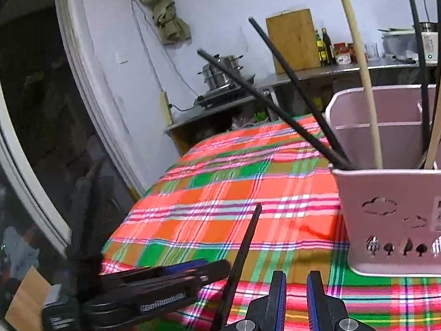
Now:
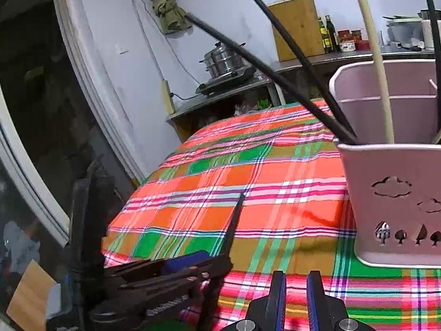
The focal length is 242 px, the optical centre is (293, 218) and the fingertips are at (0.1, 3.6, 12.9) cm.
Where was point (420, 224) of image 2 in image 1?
[406, 238]
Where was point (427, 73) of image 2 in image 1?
[414, 98]
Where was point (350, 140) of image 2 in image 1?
[342, 165]
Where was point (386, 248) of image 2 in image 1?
[376, 260]
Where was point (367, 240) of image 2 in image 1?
[359, 252]
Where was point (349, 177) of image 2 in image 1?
[342, 198]
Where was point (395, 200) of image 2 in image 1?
[383, 217]
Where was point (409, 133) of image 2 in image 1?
[396, 156]
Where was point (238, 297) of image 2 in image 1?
[241, 304]
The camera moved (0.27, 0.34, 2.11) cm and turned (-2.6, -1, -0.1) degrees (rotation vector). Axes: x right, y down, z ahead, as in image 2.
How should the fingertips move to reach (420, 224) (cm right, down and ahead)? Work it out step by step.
Match in image 1: (406, 238)
Lens distortion: too large to triangulate
Estimated depth ≈ 14.8 cm
Right of the camera ≈ 8.6 cm
Down from the camera ≈ 0.4 cm
From the fingertips = (right, down, depth) - fingertips = (8.6, 0.4, 14.8) - (0.1, 3.6, 12.9) = (8.5, -3.2, 1.9) cm
If I closed now, would that point be between the fingertips? no
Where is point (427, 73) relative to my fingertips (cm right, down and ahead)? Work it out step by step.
Match in image 1: (414, 98)
Lens distortion: too large to triangulate
Estimated depth ≈ 14.5 cm
Right of the camera ≈ 10.7 cm
Down from the camera ≈ -11.5 cm
From the fingertips = (right, down, depth) - fingertips = (10.7, -11.5, 14.5) - (0.1, 3.6, 12.9) = (10.6, -15.1, 1.6) cm
If I closed now, would that point be between the fingertips? no
